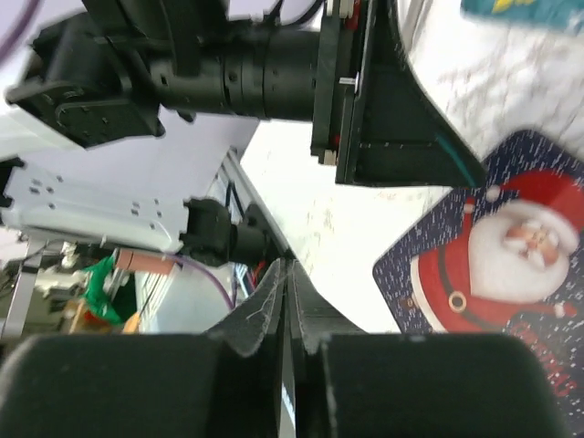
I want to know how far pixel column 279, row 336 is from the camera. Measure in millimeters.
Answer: Estimated at 78 millimeters.
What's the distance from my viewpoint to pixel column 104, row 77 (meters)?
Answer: Roughly 0.212 meters from the viewpoint.
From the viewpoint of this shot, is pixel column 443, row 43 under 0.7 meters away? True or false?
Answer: true
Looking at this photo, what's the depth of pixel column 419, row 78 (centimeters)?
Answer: 41.0 centimeters or so.
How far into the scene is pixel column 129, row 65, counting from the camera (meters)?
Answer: Approximately 0.209 meters.
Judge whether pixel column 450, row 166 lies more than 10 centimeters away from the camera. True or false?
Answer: true
